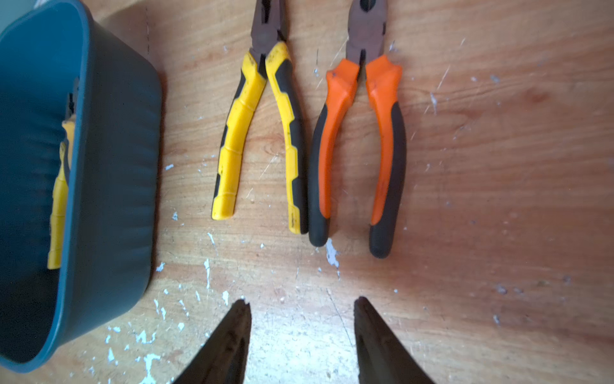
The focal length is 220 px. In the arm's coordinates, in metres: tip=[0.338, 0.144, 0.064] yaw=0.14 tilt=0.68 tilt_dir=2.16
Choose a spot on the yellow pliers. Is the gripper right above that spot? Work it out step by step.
Yellow pliers: at (237, 131)
Where the gripper would land: (327, 281)
Gap right in the picture ≈ -0.064 m
Gap up in the picture ≈ 0.098 m
Picture right, in the arm's axes = (cos(yaw), sin(yaw)) = (cos(0.14), sin(0.14)) = (0.990, 0.140)
Picture up, in the arm's axes = (-sin(yaw), cos(yaw)) = (-0.140, 0.990)
Move = gap right · picture right + gap up · picture up = -0.064 · (0.990, 0.140) + 0.098 · (-0.140, 0.990) = (-0.077, 0.088) m
Target = tip + move = (0.338, 0.144) + (-0.077, 0.088) = (0.261, 0.232) m
Length of the move = √((-0.077)² + 0.088²) = 0.117 m
Lined up (within 0.02 m)? 0.117 ≥ 0.02, so no
